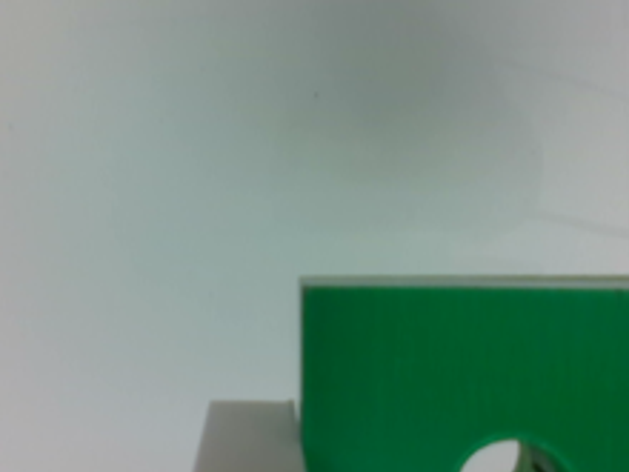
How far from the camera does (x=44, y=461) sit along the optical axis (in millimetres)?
243

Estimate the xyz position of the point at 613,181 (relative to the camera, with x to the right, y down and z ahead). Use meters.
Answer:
(0.082, -0.015, 0.244)

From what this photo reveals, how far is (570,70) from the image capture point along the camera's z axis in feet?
0.793

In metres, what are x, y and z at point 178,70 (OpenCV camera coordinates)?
(-0.037, -0.046, 0.238)

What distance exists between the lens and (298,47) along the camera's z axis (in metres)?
0.239

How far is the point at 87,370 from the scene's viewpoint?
24.2 centimetres

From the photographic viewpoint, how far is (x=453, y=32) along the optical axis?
0.788 feet

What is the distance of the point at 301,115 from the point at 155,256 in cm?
5.6

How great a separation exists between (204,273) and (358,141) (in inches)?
2.21

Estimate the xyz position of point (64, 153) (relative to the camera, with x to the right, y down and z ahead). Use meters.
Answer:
(-0.069, -0.023, 0.239)

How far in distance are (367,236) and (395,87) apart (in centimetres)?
4.2

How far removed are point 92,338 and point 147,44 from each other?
3.25 inches

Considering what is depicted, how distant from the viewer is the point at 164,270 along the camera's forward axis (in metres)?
0.241

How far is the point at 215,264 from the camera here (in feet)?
0.793

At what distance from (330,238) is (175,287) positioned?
45mm

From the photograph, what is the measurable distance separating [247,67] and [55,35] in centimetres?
5.3

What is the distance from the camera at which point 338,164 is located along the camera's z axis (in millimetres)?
241

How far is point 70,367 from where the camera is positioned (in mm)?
242
